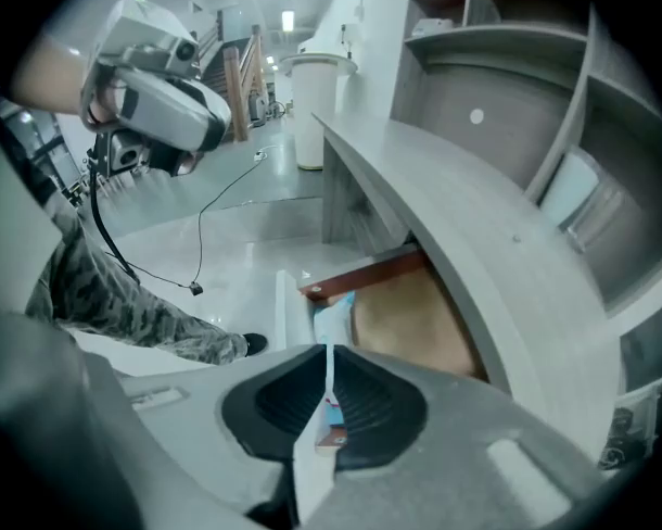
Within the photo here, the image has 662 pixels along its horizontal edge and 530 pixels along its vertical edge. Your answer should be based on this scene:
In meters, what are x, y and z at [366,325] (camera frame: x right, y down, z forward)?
(0.046, 0.079, 0.204)

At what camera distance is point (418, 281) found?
207 millimetres

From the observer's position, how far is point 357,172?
0.289 meters

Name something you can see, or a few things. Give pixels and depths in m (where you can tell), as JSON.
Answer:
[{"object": "white cylinder", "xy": [315, 103]}, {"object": "small light-blue packet", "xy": [333, 312], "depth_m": 0.205}, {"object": "desk drawer", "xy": [365, 277], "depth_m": 0.210}]

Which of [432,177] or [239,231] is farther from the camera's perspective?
[239,231]

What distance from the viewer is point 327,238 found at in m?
0.996

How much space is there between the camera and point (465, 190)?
13.3cm

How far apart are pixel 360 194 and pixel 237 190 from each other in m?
0.752

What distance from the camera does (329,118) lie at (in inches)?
14.79

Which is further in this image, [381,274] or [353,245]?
[353,245]

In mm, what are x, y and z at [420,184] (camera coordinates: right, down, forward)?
(81, -73, 128)

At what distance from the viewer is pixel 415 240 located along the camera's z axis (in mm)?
179

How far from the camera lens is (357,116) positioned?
0.449m

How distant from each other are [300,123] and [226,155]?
95.3 centimetres

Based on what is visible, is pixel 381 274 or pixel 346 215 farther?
pixel 346 215

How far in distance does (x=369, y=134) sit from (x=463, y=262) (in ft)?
0.973

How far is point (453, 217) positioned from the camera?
0.328 ft

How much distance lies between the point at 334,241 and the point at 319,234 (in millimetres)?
110
